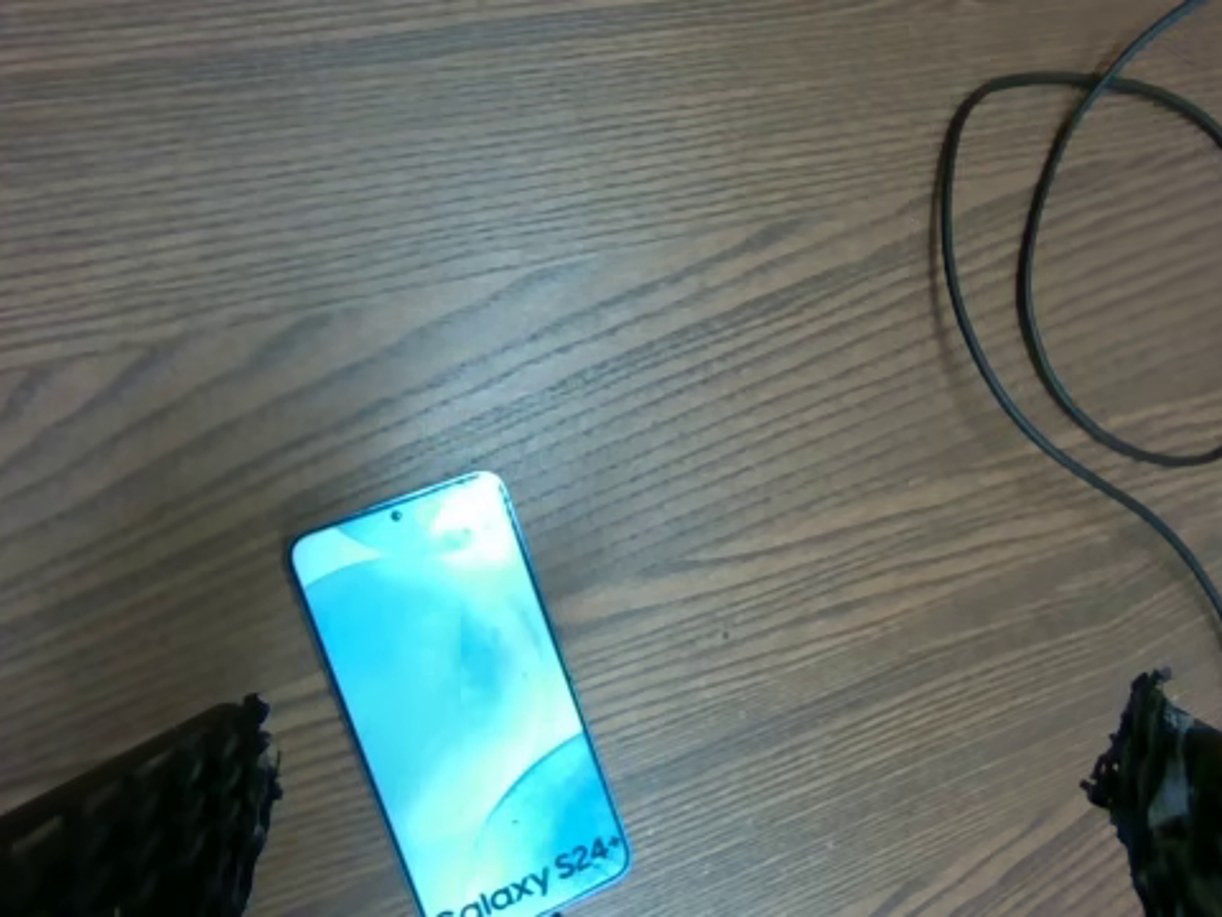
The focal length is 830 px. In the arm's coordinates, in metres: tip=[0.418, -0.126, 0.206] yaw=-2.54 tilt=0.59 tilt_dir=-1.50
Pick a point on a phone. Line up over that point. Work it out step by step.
Phone: at (423, 602)
Where the gripper would land: (475, 580)
Offset right in the image ≈ -0.018 m
Offset up in the image ≈ -0.007 m
Image right, in the arm's axes = (cos(yaw), sin(yaw)) = (cos(-2.54), sin(-2.54)) = (-0.824, -0.566)
Image up, in the arm's axes = (-sin(yaw), cos(yaw)) = (0.566, -0.824)
Move = offset right × image right + offset up × image up = -0.018 × (-0.824, -0.566) + (-0.007) × (0.566, -0.824) = (0.011, 0.016) m
Target = tip + move = (0.418, -0.126) + (0.011, 0.016) = (0.429, -0.110) m
Length of the move = √(0.011² + 0.016²) = 0.019 m
Lined up to begin with (within 0.02 m)? 0.019 < 0.02, so yes
